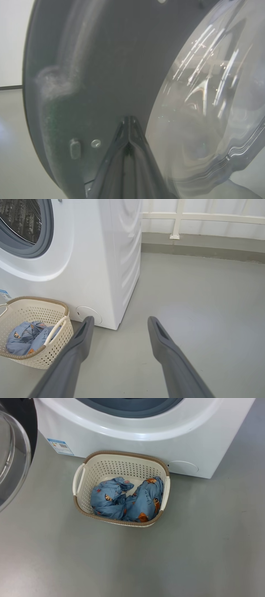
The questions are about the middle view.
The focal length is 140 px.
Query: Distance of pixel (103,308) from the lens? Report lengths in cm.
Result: Roughly 43.5 centimetres from the viewpoint.
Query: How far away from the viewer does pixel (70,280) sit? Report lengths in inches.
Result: 15.2 inches from the camera.
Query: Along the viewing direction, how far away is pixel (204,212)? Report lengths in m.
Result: It's about 0.931 metres away.
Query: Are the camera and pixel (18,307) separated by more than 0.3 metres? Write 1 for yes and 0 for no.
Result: 1
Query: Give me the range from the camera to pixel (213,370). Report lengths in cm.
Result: 43.1 centimetres from the camera.
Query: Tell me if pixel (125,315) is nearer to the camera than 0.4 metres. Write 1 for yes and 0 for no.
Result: 0
